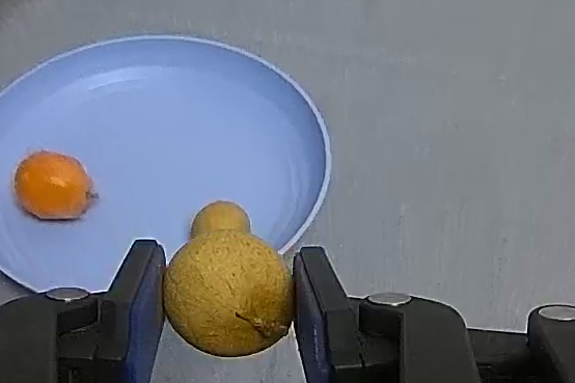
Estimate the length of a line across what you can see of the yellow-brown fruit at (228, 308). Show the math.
Physical span ≈ 2.3 cm
Endpoints: (228, 230), (228, 356)
Apparent span = 356 - 230 = 126 px
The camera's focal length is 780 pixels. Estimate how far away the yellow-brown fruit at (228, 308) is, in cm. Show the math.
Depth = focal length * physical span / apparent span = 780 * 2.3 / 126 = 14.2 cm
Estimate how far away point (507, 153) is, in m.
0.431
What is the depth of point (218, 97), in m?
0.461
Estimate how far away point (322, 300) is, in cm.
11.3
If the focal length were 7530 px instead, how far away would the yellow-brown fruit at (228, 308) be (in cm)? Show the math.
Depth = focal length * physical span / apparent span = 7530 * 2.3 / 126 = 137.5 cm
